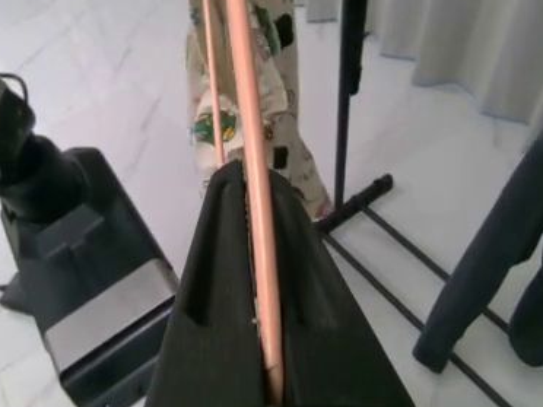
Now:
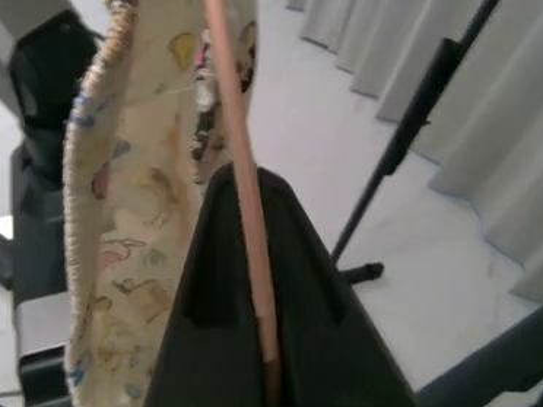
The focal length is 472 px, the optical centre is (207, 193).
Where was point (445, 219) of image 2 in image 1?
[439, 109]
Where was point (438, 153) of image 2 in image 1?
[410, 50]
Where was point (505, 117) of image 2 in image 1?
out of view
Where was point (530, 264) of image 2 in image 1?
[532, 120]
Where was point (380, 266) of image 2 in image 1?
[388, 177]
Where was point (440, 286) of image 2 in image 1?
[452, 174]
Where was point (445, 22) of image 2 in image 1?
out of view
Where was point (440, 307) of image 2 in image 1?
[458, 193]
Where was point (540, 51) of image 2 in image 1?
out of view
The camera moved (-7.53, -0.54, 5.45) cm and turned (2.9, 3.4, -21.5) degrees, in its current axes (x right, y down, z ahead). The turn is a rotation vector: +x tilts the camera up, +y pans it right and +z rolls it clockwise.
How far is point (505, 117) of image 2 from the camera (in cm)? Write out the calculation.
Same point in image 1: out of view, so can't triangulate
Estimated depth ≈ 135.8 cm
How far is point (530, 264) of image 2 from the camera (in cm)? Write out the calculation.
Same point in image 1: (532, 120)
Lens distortion: too large to triangulate
Estimated depth ≈ 135.9 cm
